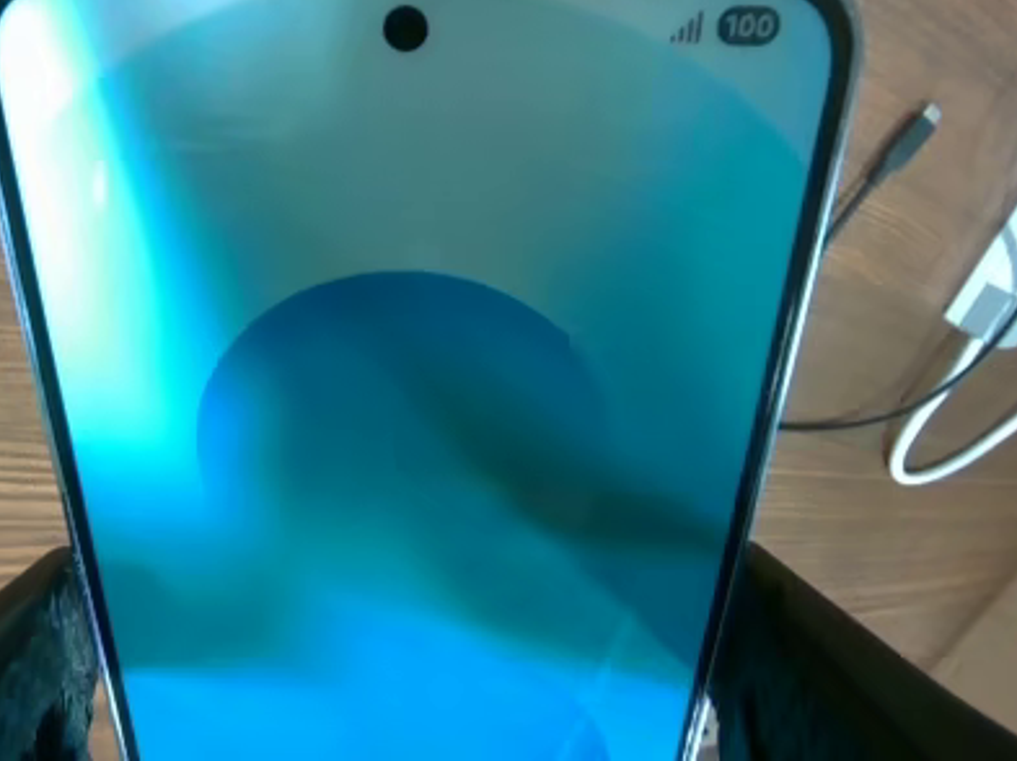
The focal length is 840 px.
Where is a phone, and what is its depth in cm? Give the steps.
Location: (412, 182)
Opposite edges: (32, 353), (790, 353)
Size in the image = 790 - 32 = 758 px
Real size ≈ 7.1 cm
Depth = focal length · real size / size in the image = 840 · 7.1 / 758 = 7.9 cm
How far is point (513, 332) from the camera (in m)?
0.077
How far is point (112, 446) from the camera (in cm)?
8.3
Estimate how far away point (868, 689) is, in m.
0.068
